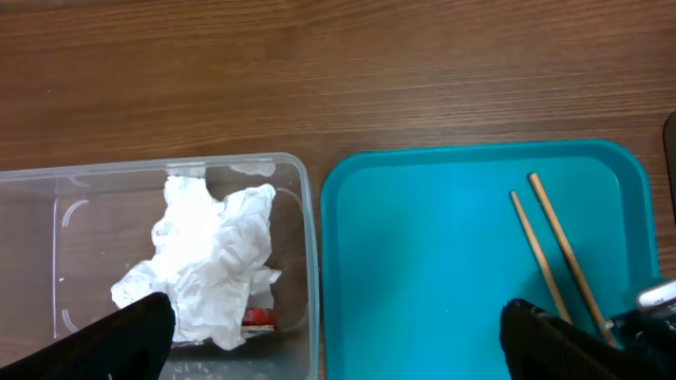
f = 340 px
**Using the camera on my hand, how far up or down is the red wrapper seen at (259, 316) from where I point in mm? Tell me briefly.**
Should be 168 mm down.

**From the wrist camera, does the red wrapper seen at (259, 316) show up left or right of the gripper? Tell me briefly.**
The red wrapper seen at (259, 316)? left.

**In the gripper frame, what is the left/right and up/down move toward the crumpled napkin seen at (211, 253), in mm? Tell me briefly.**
It's 120 mm left and 123 mm down.

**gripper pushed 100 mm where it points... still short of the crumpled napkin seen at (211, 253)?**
Yep.

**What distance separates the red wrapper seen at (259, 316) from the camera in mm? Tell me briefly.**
312 mm.

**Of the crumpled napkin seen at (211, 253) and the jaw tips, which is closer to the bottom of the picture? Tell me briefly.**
The jaw tips are nearer the bottom of the picture than the crumpled napkin seen at (211, 253).

